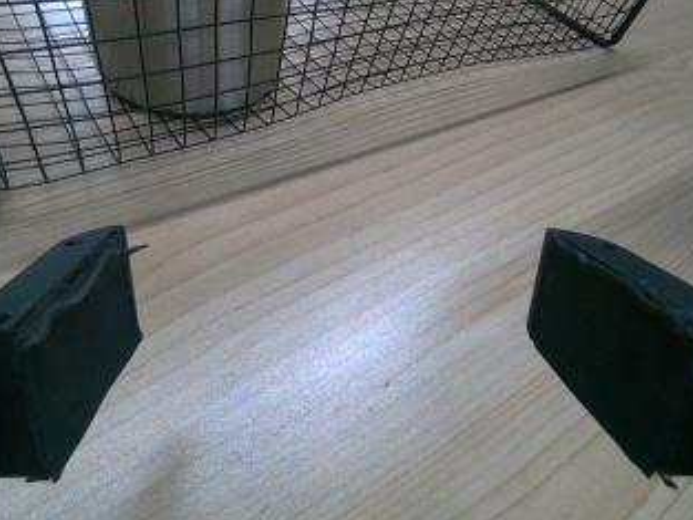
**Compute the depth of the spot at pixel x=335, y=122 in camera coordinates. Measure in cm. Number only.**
22.7

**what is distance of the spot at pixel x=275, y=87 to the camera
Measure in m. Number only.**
0.232

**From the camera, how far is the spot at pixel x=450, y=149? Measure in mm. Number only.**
230

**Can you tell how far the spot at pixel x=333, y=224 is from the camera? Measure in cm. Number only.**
18.6

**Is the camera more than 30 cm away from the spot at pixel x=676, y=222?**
No.

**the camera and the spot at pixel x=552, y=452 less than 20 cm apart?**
Yes.

